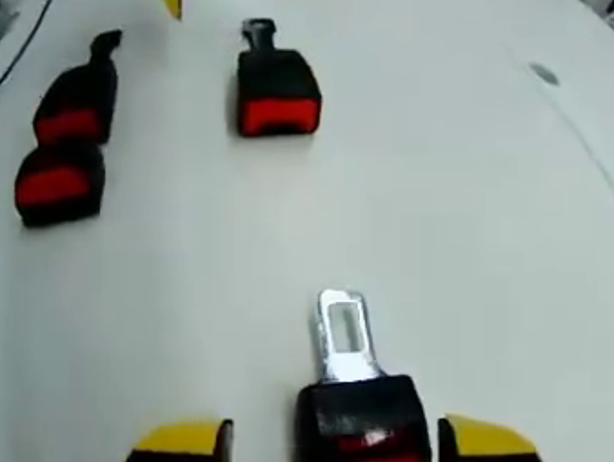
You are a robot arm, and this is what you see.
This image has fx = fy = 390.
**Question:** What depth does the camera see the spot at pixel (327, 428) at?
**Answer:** 12.2 centimeters.

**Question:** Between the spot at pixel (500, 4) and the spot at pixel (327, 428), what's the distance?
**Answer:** 61.8 centimeters.

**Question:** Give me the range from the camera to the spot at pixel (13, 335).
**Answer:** 14.8 centimeters.

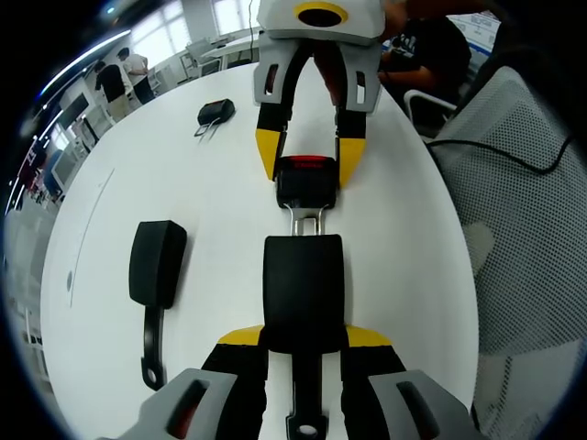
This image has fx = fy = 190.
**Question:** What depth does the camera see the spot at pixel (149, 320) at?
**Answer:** 11.5 centimeters.

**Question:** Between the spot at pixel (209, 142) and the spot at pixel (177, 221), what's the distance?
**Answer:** 11.5 centimeters.

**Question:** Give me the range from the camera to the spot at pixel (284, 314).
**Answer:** 9.7 centimeters.

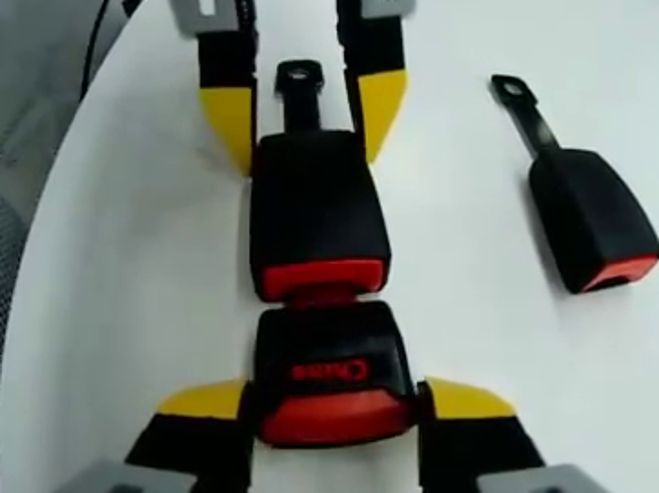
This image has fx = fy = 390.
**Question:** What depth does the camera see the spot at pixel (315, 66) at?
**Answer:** 21.8 centimeters.

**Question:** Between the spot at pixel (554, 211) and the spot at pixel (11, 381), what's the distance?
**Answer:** 26.0 centimeters.

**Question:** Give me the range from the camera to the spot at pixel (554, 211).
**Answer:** 15.6 centimeters.

